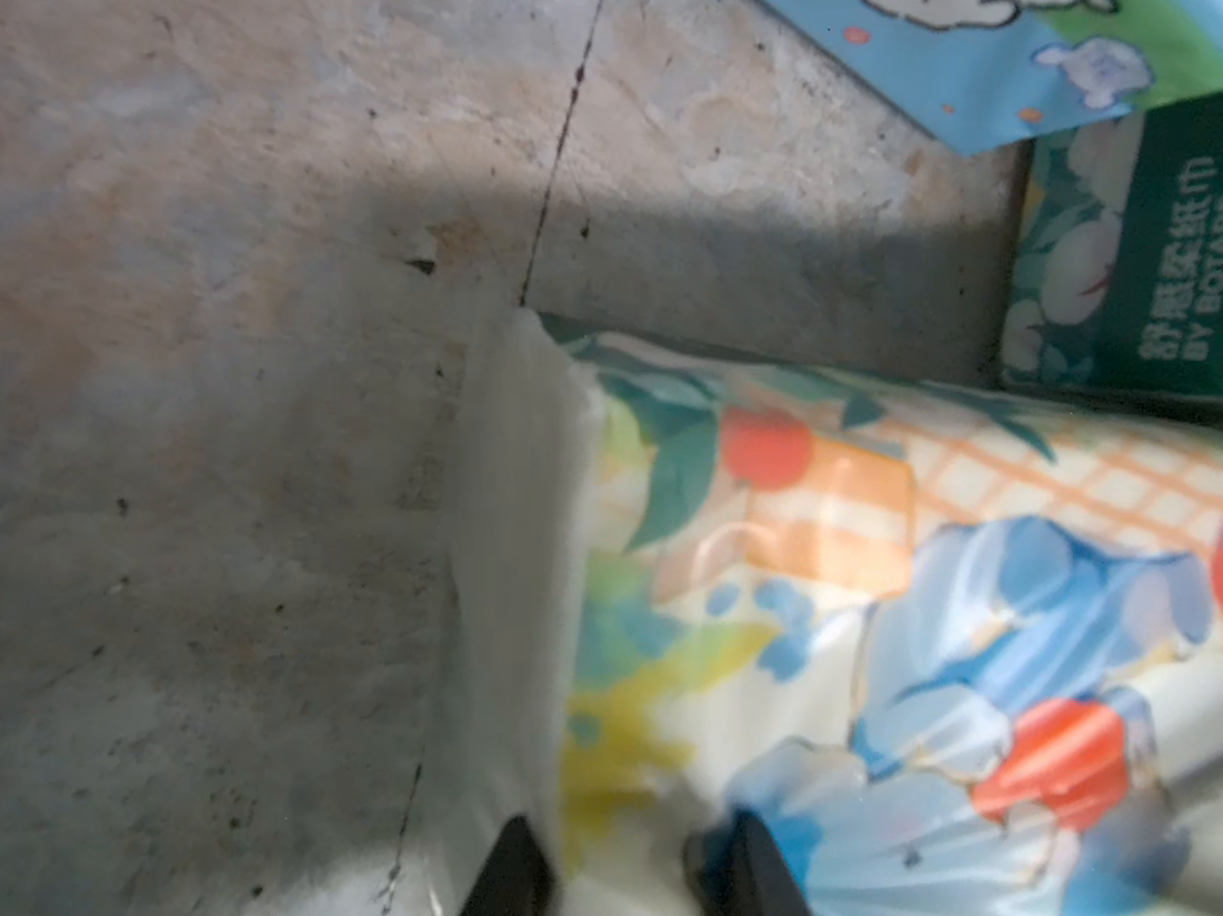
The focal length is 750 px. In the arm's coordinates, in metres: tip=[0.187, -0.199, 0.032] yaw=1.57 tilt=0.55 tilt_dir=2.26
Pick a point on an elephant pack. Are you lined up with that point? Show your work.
Elephant pack: pixel (1015, 663)
Where the gripper would land: (623, 841)
Gap right in the image ≈ 0.045 m
Gap up in the image ≈ 0.021 m
Image right, in the arm's axes = (cos(yaw), sin(yaw)) = (cos(1.57), sin(1.57)) = (0.001, 1.000)
Image up, in the arm's axes = (-sin(yaw), cos(yaw)) = (-1.000, 0.001)
Move = gap right × image right + gap up × image up = 0.045 × (0.001, 1.000) + 0.021 × (-1.000, 0.001) = (-0.021, 0.045) m
New position = tip + move = (0.187, -0.199) + (-0.021, 0.045) = (0.166, -0.154) m
Length of the move = √((-0.021)² + 0.045²) = 0.050 m
Lined up (within 0.02 m)? 0.050 ≥ 0.02, so no
